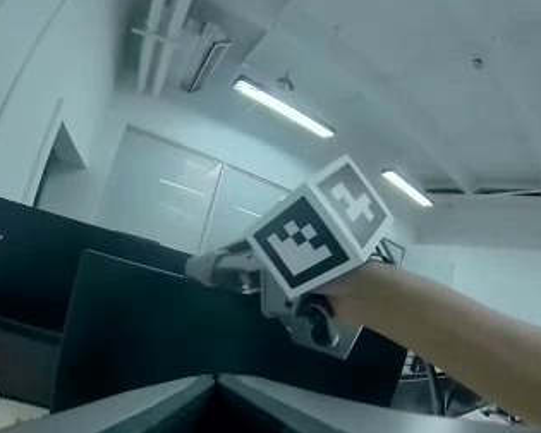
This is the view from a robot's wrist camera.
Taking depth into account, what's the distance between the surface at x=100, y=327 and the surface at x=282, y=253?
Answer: 0.22 meters
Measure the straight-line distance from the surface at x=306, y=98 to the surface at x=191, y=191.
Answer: 2.00 meters
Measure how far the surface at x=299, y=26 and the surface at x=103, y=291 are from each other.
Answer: 2.83 meters
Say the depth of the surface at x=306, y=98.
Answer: 3.46 meters
